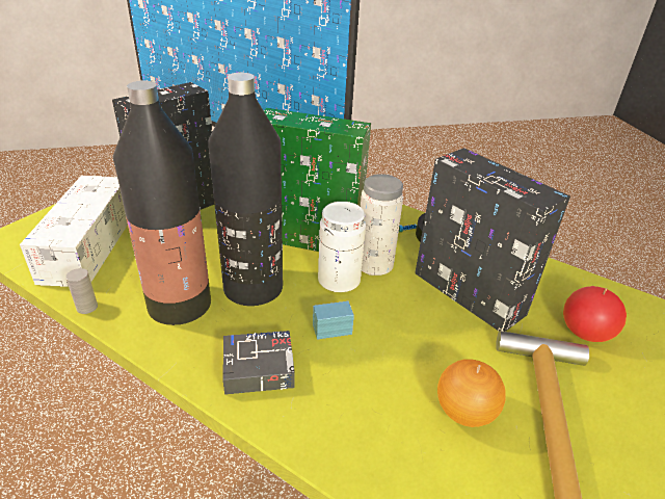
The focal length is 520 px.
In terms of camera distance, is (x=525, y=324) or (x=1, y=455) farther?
(x=1, y=455)

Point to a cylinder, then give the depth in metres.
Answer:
[81,290], 0.686 metres

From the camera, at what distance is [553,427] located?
0.567 meters

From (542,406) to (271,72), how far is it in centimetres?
63.5

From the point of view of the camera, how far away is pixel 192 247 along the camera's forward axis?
0.648 metres

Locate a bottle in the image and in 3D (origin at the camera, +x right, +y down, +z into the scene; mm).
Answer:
(162,210), at (-195, -45, 595)

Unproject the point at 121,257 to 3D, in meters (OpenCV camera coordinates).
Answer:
(-0.332, 0.012, 0.813)

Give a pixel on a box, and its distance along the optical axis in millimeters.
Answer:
(487, 236), 673 millimeters

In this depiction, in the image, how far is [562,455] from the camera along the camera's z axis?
0.538m

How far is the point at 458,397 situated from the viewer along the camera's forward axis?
557mm

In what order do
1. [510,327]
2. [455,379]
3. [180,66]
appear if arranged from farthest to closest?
[180,66] → [510,327] → [455,379]

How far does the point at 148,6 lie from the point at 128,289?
0.564 metres

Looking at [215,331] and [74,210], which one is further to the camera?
[74,210]

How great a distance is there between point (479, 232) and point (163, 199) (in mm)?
397

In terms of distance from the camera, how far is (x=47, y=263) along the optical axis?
0.727 meters

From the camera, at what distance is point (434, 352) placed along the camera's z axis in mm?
680

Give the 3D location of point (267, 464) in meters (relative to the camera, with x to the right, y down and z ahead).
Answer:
(-0.070, 0.233, 0.562)

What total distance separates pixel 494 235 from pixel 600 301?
0.541 feet

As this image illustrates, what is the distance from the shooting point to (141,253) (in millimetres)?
635

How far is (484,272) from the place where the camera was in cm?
69.9
